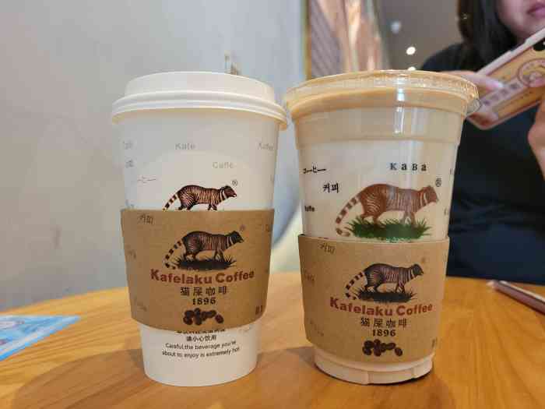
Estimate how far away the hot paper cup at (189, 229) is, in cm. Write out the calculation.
Opposite edges: (199, 71), (199, 386)
Actual span ≈ 17.6 cm
Span in the image = 386 − 71 = 315 px
Focal length ≈ 410 px
Distance = focal length × actual span ÷ span in the image = 410 × 17.6 ÷ 315 = 22.9 cm
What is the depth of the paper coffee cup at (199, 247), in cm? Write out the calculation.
Opposite edges: (199, 71), (199, 386)
Actual span ≈ 17.6 cm
Span in the image = 386 − 71 = 315 px
Distance = focal length × actual span ÷ span in the image = 410 × 17.6 ÷ 315 = 22.9 cm
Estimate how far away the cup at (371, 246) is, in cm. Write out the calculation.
Opposite edges: (380, 70), (380, 384)
Actual span ≈ 18.1 cm
Span in the image = 384 − 70 = 314 px
Distance = focal length × actual span ÷ span in the image = 410 × 18.1 ÷ 314 = 23.6 cm
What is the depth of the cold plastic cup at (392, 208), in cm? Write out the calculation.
Opposite edges: (381, 70), (381, 384)
Actual span ≈ 18.1 cm
Span in the image = 384 − 70 = 314 px
Distance = focal length × actual span ÷ span in the image = 410 × 18.1 ÷ 314 = 23.6 cm
